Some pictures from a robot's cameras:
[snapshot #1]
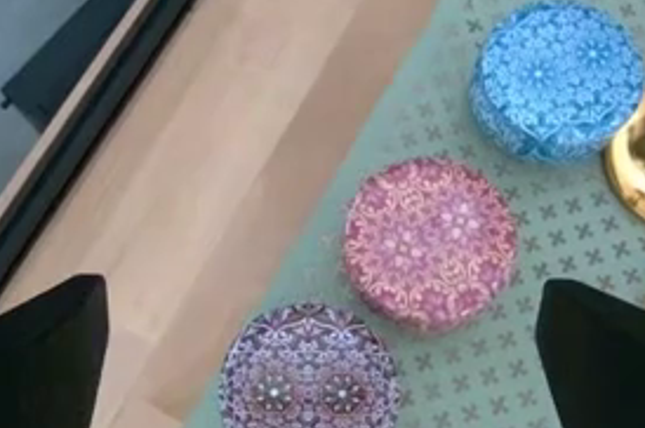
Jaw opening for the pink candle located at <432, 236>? 6 cm.
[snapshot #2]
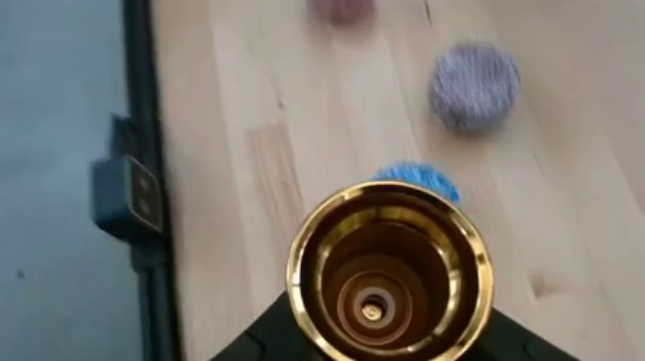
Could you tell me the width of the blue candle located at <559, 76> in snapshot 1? 7 cm.
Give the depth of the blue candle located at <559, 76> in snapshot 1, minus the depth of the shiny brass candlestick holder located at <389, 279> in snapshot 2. 21 cm.
